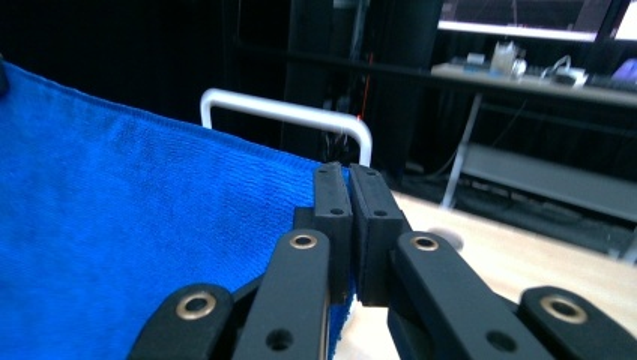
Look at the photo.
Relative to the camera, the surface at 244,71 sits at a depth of 1.52 m.
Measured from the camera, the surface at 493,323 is 0.05 m away.
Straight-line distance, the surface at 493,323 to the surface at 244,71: 1.61 m.
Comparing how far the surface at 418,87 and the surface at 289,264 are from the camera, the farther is the surface at 418,87.
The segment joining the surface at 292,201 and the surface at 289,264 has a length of 0.06 m.
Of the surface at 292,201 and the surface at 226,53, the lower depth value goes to the surface at 292,201.
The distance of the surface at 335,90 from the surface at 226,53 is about 0.74 m.
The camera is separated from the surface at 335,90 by 1.95 m.
